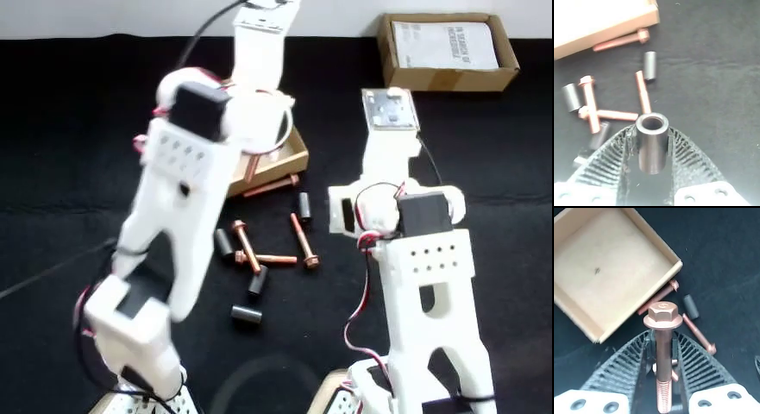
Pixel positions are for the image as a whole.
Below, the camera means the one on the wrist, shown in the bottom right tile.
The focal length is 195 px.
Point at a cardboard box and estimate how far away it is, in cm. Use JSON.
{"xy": [602, 263], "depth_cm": 27.4}
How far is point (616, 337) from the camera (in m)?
0.279
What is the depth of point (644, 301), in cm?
25.2
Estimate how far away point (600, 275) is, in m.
0.273
